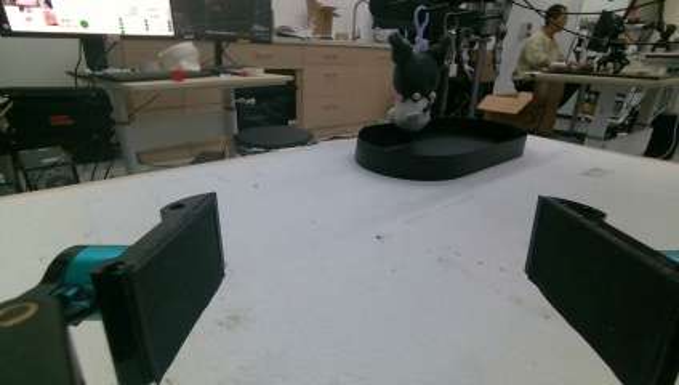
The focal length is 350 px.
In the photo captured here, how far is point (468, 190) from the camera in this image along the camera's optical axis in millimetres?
373

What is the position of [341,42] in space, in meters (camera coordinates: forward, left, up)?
(2.931, -0.020, 1.267)

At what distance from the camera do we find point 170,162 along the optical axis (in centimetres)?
231.0

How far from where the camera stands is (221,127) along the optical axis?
2002 mm

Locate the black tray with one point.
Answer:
(439, 151)

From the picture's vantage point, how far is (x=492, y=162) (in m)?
0.44

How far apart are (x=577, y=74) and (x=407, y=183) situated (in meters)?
2.19

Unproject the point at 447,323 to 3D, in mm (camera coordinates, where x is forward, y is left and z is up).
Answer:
(187, -58, -70)

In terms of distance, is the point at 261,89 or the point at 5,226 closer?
the point at 5,226

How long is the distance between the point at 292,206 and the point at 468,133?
1.336ft

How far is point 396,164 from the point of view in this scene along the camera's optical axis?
391 millimetres

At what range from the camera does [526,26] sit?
3021mm

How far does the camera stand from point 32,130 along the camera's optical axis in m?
2.04

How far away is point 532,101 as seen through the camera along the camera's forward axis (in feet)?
8.04

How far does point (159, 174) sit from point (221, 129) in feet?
5.65

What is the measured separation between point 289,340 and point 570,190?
0.36m

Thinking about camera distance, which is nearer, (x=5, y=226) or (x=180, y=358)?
(x=180, y=358)

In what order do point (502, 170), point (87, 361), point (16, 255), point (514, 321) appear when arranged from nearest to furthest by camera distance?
point (87, 361) → point (514, 321) → point (16, 255) → point (502, 170)
